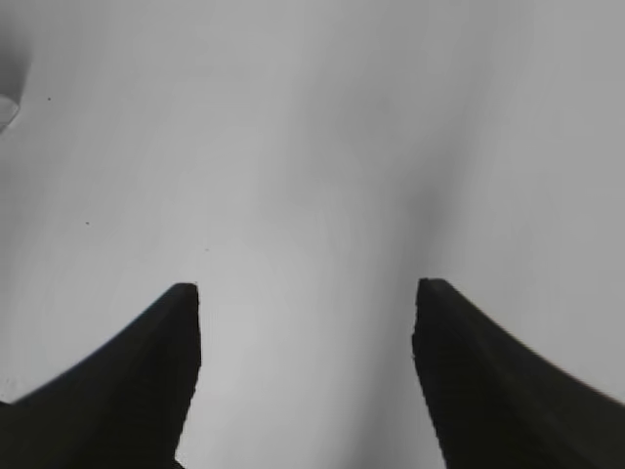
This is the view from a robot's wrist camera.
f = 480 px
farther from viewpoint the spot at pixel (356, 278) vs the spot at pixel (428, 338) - The spot at pixel (356, 278)
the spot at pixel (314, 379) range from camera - 39.3 cm
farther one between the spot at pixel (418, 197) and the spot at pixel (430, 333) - The spot at pixel (418, 197)
